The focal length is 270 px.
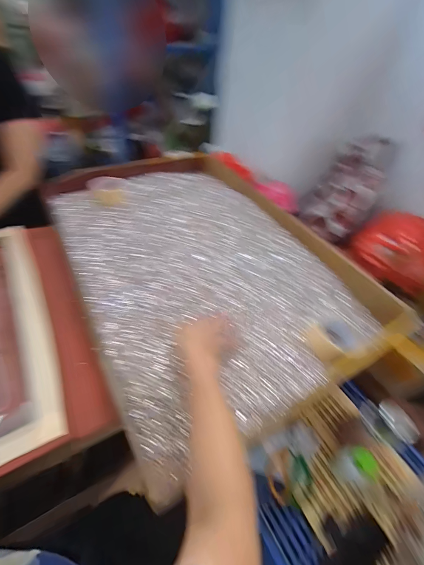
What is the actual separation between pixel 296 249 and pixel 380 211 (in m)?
0.34

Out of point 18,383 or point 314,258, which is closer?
point 18,383

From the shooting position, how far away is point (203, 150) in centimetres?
116.6

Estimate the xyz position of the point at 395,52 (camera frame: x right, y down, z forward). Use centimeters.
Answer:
(58.1, -72.9, 82.3)

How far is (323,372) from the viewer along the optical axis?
1.684 ft

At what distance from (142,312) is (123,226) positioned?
1.108 ft

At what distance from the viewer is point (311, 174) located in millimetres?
1217

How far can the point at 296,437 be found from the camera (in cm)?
75.5

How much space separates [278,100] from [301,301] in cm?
94.2

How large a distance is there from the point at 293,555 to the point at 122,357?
57.0 centimetres

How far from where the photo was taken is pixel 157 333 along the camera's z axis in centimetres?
55.9

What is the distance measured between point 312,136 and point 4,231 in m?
1.19

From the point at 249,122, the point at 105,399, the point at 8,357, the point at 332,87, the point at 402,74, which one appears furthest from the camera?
the point at 249,122

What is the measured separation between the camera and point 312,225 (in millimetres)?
989

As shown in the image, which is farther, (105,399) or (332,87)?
(332,87)

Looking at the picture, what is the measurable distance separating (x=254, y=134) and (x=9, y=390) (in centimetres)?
128.6

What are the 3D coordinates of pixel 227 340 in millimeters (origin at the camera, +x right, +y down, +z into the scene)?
(33, 120, 556)

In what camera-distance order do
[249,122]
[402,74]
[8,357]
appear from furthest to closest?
1. [249,122]
2. [402,74]
3. [8,357]

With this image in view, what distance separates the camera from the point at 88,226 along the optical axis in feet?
2.56

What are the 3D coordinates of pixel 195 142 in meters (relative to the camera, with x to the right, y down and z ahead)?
(-0.090, -0.776, 1.454)

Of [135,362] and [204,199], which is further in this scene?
[204,199]

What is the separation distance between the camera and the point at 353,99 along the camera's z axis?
3.163 feet

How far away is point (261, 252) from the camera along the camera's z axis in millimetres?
760
